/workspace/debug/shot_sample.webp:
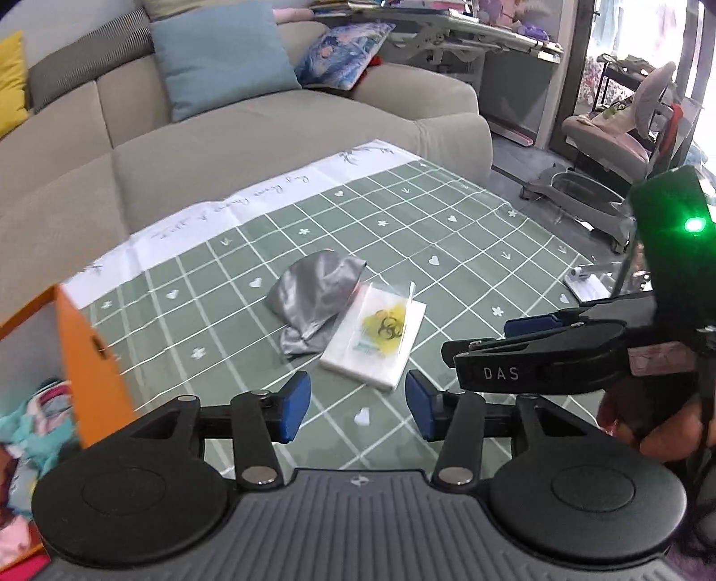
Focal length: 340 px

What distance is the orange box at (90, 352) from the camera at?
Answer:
approx. 205mm
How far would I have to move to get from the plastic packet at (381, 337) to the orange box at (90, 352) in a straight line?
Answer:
approx. 252mm
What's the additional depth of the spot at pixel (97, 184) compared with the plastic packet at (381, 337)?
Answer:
approx. 267mm
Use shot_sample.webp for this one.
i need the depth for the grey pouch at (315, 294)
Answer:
approx. 302mm
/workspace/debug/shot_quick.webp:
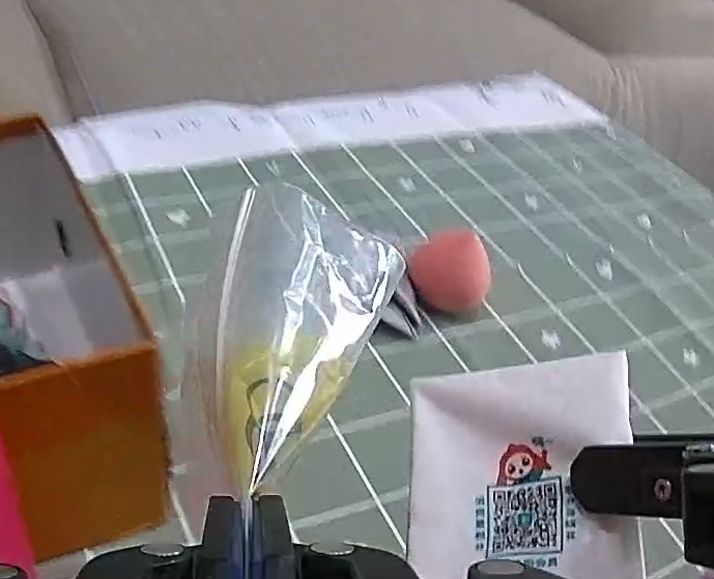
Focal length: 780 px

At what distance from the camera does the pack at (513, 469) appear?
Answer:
approx. 218mm
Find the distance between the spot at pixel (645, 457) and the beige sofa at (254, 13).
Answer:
approx. 798mm
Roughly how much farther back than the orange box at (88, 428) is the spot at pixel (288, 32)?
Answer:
approx. 565mm
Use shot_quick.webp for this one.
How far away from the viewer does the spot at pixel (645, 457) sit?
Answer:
approx. 185mm
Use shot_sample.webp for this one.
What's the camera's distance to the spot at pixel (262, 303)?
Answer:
approx. 336mm
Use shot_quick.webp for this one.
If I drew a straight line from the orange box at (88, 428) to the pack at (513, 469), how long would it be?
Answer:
approx. 153mm
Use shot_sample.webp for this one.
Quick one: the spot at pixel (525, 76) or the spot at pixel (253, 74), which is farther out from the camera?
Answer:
the spot at pixel (525, 76)
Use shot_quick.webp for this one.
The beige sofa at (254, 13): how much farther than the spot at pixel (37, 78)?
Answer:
approx. 154mm
